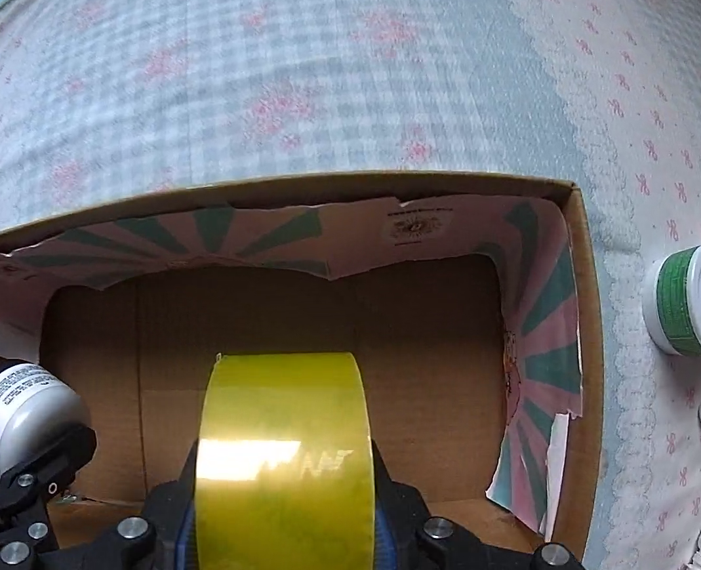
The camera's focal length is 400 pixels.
Depth reading at the bed sheet near x=280, y=65? Round it.
I'd estimate 0.24m.
How far does the tape roll near x=284, y=491 lie from the point of view of this shot? Round it.
Roughly 0.08m.
Please tell me whether point x=480, y=399 or point x=96, y=142 is farther from the camera.
Point x=96, y=142, it's more distant.
i need the depth for point x=92, y=388
Round it.
Looks like 0.21m.
Report the depth value at point x=287, y=463. Round it.
I'd estimate 0.08m.
Taking 0.04m as the threshold, is point x=286, y=513 beyond it from the camera?
yes
In this photo, does point x=63, y=508 lie less than 0.081m from the point the shot was taken from?
no
So how far away from us is point x=571, y=358 in this picture? Round it.
Point x=571, y=358 sits about 0.13m away.
